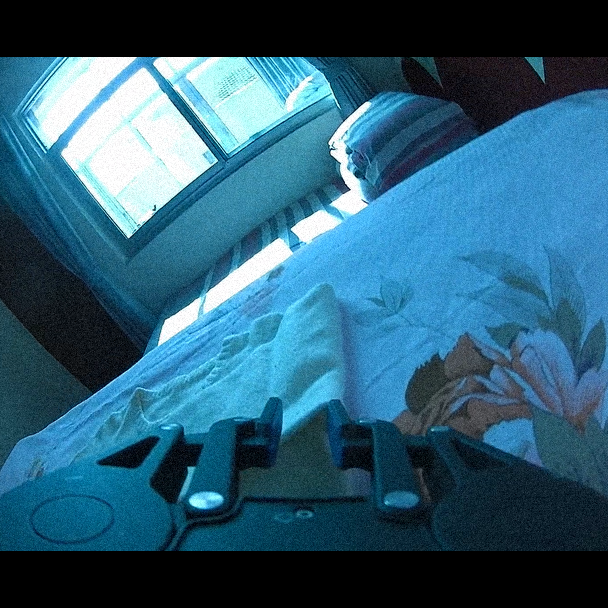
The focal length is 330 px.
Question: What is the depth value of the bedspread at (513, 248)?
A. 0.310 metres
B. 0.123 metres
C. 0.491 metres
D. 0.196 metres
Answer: D

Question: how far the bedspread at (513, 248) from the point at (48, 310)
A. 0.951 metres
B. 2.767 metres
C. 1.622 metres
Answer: B

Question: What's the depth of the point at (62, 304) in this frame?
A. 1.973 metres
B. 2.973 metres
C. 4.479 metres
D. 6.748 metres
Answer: A

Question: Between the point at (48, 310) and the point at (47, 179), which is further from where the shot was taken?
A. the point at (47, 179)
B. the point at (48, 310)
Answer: B

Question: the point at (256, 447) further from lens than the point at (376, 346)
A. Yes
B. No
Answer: B

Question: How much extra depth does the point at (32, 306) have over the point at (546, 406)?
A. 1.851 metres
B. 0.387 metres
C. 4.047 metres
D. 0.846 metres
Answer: A

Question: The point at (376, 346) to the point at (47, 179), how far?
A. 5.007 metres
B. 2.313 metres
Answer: B

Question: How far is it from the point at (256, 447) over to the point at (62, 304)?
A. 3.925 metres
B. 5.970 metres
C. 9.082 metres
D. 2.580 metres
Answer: D

